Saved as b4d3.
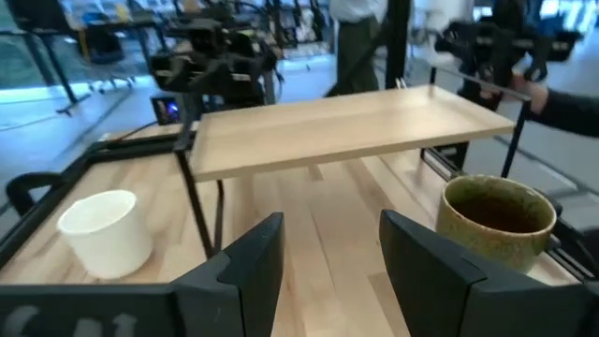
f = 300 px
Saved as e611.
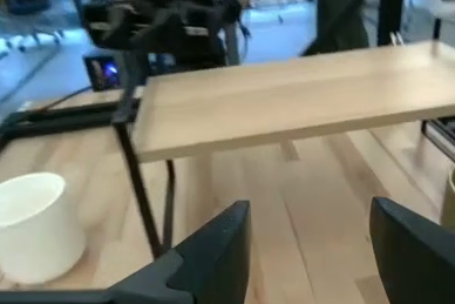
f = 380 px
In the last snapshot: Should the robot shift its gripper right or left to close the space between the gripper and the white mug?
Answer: Left
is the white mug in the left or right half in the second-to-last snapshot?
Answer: Left
